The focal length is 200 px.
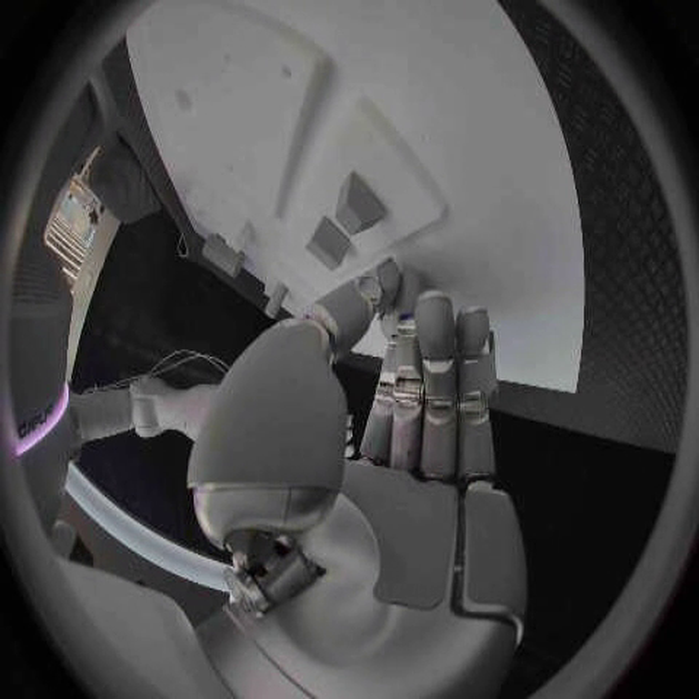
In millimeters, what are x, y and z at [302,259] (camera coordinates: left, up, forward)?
(49, 70, 181)

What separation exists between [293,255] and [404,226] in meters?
0.133

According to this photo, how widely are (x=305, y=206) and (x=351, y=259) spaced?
0.141 feet

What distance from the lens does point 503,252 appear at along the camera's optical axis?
74mm

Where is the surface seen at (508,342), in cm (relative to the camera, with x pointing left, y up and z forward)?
(-11.5, 0.5, 12.2)

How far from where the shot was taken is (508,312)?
0.330ft

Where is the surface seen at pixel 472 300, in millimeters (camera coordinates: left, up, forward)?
(-76, 26, 113)

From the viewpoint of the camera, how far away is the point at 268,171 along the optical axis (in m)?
0.096

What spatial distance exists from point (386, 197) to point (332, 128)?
0.033 m

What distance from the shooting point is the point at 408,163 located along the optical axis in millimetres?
61

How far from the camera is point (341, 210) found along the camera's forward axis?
7.4 cm

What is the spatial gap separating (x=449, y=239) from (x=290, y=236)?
12.9 cm

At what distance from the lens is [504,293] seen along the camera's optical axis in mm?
92

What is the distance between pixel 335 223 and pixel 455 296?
84 mm

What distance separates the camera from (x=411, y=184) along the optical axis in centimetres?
6.6

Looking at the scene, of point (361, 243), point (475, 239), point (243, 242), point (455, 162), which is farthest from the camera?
point (243, 242)

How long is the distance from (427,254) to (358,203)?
0.166 ft

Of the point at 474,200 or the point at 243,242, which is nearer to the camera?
the point at 474,200

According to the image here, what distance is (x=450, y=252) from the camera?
0.308 ft

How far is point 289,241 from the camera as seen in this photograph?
6.52 inches

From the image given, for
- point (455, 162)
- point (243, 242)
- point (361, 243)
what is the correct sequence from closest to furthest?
1. point (455, 162)
2. point (361, 243)
3. point (243, 242)

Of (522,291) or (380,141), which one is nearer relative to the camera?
(380,141)
